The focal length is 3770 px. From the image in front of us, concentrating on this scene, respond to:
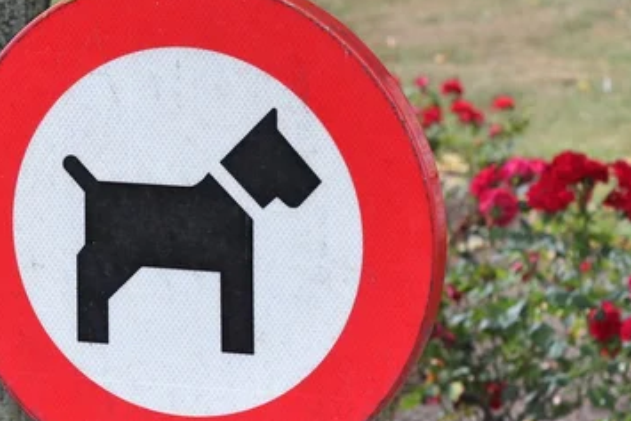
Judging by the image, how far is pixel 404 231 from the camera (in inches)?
158

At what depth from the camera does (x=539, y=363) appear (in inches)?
358

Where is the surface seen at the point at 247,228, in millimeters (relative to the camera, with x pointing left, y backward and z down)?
(74, -4109, 19)

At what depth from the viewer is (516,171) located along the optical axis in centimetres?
919

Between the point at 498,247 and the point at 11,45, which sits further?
the point at 498,247

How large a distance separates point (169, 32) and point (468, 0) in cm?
2231

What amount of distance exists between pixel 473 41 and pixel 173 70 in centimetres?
1937

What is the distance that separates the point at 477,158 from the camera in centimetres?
1199

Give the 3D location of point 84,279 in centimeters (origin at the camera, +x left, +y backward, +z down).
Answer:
(26, -427, 8)

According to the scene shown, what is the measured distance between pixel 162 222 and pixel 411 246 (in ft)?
1.04

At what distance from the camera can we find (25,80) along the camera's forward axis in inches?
168

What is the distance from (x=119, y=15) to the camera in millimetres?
4158

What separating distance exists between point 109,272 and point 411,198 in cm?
42

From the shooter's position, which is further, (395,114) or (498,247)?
(498,247)

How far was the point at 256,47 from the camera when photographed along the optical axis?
4049 mm

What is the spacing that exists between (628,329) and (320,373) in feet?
13.3

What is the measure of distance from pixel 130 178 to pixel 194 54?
0.57ft

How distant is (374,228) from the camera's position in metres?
4.02

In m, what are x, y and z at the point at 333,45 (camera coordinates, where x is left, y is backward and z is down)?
(-0.02, -4.01, -0.18)

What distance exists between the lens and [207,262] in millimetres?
4144

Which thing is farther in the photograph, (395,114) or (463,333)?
(463,333)
